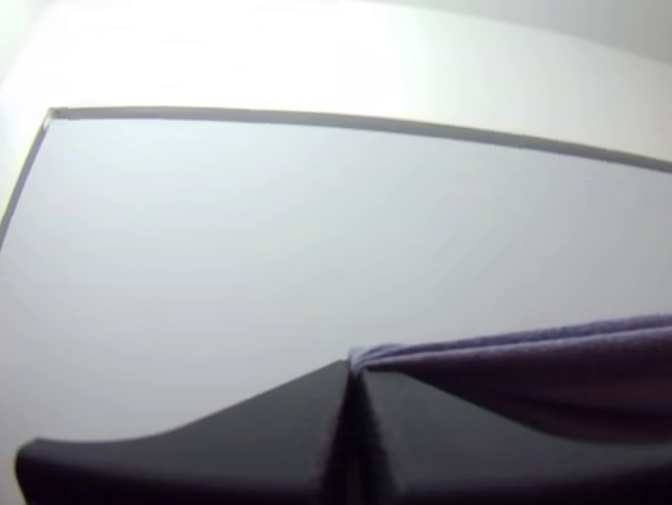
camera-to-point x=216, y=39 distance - 1.058 m
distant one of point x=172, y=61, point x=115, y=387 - point x=172, y=61
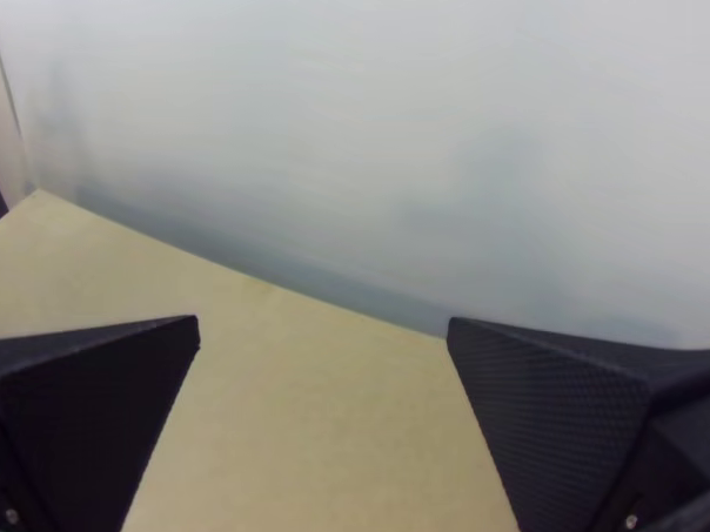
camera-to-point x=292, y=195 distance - 0.590 m
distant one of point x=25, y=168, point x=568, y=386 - point x=25, y=168
